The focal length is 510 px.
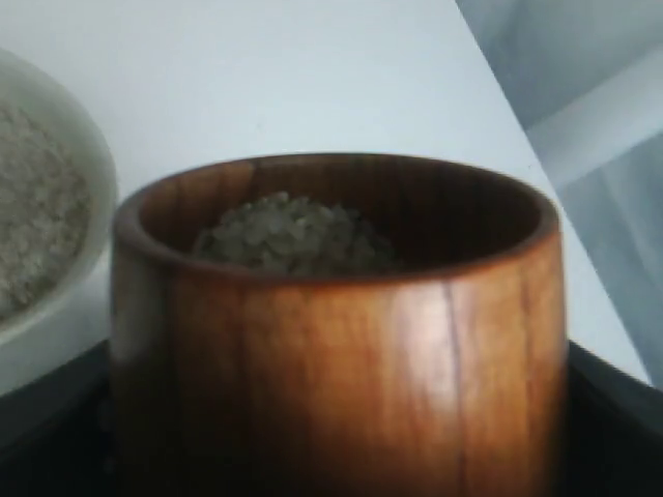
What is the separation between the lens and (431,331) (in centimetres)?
6.2

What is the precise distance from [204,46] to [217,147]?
76mm

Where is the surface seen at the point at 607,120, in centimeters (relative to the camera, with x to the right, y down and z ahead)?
(26.4, -10.3, 49.2)

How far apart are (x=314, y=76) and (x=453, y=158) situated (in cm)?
12.7

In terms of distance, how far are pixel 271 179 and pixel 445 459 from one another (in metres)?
0.07

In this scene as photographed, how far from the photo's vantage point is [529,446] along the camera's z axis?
0.240 feet

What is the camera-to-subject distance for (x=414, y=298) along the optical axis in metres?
0.06

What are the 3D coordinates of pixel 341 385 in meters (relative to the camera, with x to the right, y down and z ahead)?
(0.001, 0.019, 0.061)

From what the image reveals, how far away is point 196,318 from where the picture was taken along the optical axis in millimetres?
63

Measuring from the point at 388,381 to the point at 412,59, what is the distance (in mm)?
412

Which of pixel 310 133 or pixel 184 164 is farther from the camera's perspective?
pixel 310 133

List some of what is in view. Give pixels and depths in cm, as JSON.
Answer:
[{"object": "wooden cup", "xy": [342, 331], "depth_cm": 6.0}]

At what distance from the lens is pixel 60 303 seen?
179 mm

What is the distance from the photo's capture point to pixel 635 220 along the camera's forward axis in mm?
531

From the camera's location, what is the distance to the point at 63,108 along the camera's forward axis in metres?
0.21

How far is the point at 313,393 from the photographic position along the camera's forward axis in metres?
0.06

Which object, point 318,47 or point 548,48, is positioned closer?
point 318,47

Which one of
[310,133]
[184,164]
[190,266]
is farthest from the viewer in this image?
[310,133]
